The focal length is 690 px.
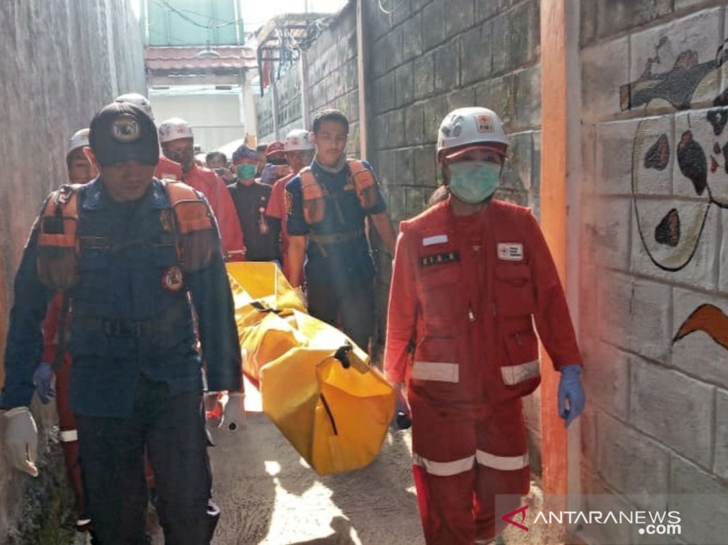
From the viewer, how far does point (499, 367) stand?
2.73 meters

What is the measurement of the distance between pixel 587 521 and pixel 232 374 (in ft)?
5.82

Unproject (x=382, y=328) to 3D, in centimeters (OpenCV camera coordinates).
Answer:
(17, 52, 653)

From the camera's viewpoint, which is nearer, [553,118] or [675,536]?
[675,536]

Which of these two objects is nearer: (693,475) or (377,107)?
(693,475)

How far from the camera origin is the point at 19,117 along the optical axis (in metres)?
3.86

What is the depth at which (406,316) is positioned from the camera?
2.89m

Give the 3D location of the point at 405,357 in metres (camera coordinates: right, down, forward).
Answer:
(0.18, 0.37, 2.99)

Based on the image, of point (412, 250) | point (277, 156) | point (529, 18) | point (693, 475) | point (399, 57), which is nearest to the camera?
point (693, 475)

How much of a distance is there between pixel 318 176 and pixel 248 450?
1922 mm

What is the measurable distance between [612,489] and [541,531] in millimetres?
603

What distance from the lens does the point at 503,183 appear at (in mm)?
3865

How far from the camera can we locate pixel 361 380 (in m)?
3.09

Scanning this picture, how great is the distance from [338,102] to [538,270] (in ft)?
18.9

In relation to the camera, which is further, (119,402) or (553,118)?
(553,118)

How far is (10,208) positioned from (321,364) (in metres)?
1.82

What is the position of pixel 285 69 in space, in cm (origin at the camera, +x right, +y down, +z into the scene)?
(-177, -457, 1564)

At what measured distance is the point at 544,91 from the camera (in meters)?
3.15

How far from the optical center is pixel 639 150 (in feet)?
8.36

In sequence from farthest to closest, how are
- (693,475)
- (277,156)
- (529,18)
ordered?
(277,156) > (529,18) > (693,475)

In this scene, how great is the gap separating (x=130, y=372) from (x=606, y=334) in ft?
6.18

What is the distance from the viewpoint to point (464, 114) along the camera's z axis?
2.73m

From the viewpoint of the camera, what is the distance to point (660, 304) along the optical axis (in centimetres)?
249
